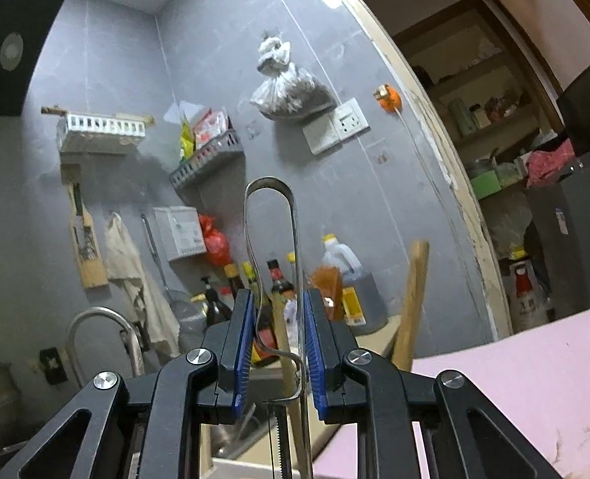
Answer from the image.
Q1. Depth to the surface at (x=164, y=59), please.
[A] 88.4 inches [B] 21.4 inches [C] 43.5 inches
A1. [C] 43.5 inches

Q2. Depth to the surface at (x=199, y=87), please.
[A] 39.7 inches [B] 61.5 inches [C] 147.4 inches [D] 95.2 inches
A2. [A] 39.7 inches

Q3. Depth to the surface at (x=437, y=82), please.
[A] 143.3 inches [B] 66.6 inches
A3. [B] 66.6 inches

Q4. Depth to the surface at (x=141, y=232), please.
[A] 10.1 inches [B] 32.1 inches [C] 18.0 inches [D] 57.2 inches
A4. [B] 32.1 inches

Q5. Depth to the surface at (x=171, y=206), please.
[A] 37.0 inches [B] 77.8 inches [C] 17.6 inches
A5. [A] 37.0 inches

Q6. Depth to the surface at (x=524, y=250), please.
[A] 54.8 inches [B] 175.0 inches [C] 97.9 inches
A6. [A] 54.8 inches

